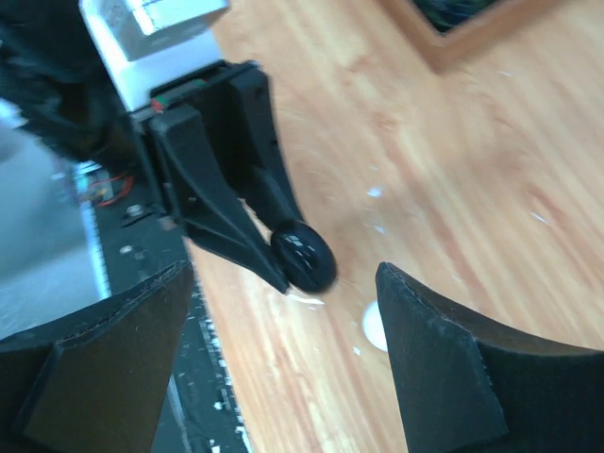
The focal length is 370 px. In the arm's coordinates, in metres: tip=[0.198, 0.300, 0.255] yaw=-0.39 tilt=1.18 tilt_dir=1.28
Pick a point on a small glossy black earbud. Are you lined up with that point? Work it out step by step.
Small glossy black earbud: pixel (305, 257)
Spot straight below the gripper: (313, 289)
Offset right in the picture ≈ -0.002 m
Offset up in the picture ≈ 0.016 m
Picture right, in the arm's axes = (cos(yaw), sin(yaw)) = (cos(-0.39), sin(-0.39)) = (0.925, -0.380)
Picture up, in the arm's axes = (-sin(yaw), cos(yaw)) = (0.380, 0.925)
Move = offset right * picture right + offset up * picture up = -0.002 * (0.925, -0.380) + 0.016 * (0.380, 0.925) = (0.004, 0.016) m
Goal = tip + move = (0.198, 0.300) + (0.004, 0.016) = (0.202, 0.316) m
Distance to move = sqrt(0.004^2 + 0.016^2) = 0.016 m
Lined up (within 0.02 m)? 0.016 < 0.02, so yes
